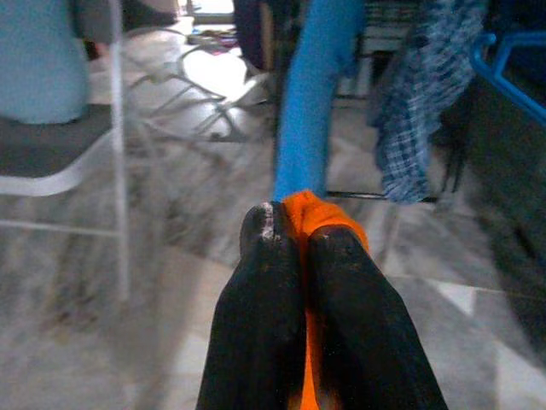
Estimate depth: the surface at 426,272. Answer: It's roughly 97.9 cm from the lens.
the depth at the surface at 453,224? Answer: I'd say 111.0 cm.
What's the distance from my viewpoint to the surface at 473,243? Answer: Approximately 104.9 cm.
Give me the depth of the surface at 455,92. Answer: Estimated at 55.4 cm.
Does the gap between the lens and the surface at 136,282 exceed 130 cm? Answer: No
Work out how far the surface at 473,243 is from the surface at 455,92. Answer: Just about 65.7 cm.
